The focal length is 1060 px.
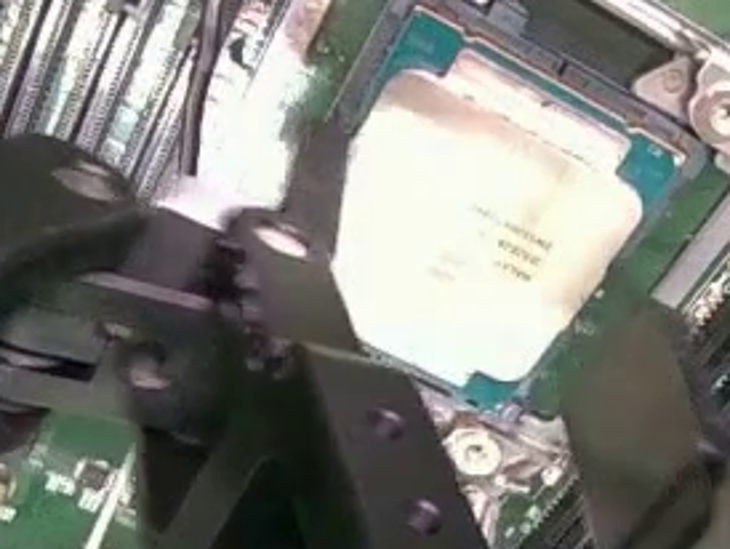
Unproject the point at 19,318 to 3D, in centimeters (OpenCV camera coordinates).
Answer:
(-3.1, 0.4, 9.7)

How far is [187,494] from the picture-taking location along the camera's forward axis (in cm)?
10.6

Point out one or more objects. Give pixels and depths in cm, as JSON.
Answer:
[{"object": "cpu", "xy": [494, 219], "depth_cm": 15.8}]

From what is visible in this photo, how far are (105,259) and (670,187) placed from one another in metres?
0.088

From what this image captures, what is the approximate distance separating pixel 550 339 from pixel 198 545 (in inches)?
3.27

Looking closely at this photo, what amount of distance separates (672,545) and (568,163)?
6.0cm

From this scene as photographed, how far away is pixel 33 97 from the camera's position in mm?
161

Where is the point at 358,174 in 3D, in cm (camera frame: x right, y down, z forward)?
(-0.1, -1.5, 15.7)

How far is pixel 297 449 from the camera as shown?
3.54 inches

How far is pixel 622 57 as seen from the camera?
0.151m

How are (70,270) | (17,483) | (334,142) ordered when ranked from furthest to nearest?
(17,483) → (334,142) → (70,270)

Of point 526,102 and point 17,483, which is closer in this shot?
point 526,102

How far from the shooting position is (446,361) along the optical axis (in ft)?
0.564

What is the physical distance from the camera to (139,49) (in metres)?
0.157

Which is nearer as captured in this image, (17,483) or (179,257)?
(179,257)

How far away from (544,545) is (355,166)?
0.275 feet

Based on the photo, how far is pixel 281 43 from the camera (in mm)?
155

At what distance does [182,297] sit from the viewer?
105 mm
